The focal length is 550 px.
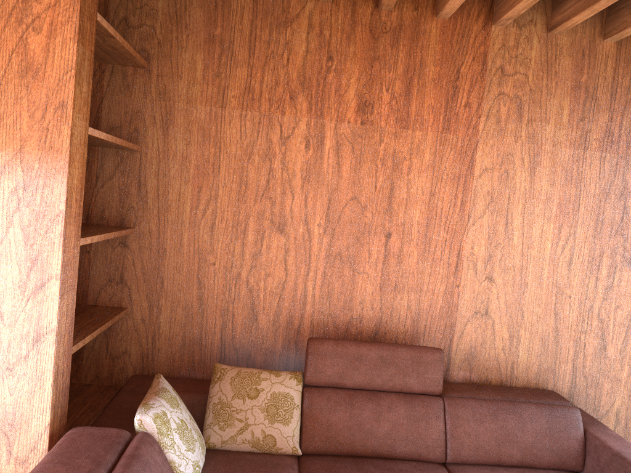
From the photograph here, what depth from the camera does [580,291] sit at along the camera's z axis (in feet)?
8.99

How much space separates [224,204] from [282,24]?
34.5 inches

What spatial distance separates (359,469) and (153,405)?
860 millimetres

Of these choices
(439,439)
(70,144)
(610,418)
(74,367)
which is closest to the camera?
(70,144)

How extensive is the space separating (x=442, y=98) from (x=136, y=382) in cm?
194

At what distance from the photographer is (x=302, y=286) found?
8.63 feet

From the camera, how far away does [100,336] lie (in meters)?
2.57

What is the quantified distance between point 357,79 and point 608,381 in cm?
198

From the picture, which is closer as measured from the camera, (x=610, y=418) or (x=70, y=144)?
(x=70, y=144)

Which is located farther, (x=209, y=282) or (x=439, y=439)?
(x=209, y=282)

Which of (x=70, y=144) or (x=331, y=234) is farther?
(x=331, y=234)

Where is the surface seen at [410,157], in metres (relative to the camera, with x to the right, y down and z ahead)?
(0.41, -0.40, 2.62)

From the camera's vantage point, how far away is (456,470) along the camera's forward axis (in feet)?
7.53

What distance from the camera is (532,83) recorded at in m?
2.65

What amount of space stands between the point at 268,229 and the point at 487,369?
1293 millimetres

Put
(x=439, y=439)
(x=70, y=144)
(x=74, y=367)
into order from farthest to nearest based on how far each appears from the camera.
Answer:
(x=74, y=367) > (x=439, y=439) > (x=70, y=144)

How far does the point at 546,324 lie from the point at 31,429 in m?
2.28

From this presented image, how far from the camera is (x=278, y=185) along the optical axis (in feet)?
8.48

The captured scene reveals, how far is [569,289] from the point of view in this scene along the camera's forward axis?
2736 millimetres

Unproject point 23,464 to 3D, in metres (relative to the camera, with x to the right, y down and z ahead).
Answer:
(-0.96, 0.72, 1.75)

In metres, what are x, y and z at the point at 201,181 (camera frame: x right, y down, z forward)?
(-0.58, -0.27, 2.55)

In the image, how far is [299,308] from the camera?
104 inches

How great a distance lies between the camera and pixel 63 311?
177cm
